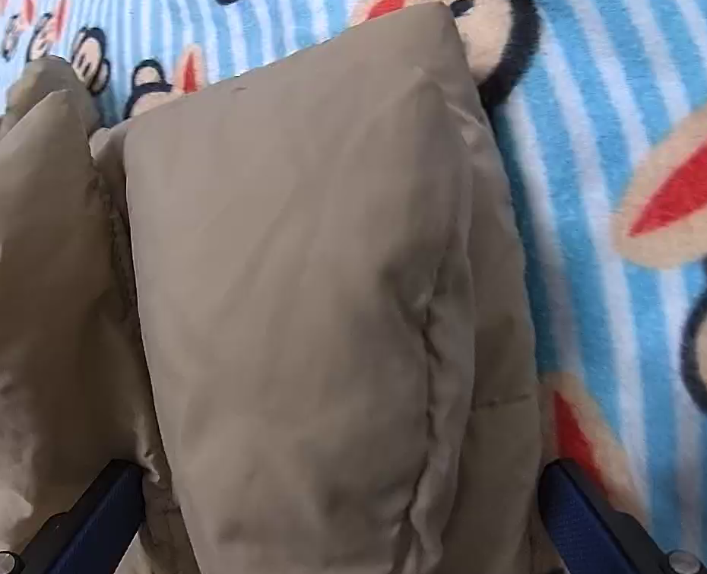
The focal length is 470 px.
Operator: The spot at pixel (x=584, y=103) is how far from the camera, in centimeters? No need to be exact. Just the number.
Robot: 10
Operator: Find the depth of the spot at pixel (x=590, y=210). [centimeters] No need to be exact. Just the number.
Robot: 10
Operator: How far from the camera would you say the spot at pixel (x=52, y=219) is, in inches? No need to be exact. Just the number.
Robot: 3
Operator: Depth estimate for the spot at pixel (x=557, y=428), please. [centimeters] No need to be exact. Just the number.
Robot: 10
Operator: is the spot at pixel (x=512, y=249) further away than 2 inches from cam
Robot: Yes.
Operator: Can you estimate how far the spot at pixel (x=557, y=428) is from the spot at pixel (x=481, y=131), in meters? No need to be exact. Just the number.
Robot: 0.07
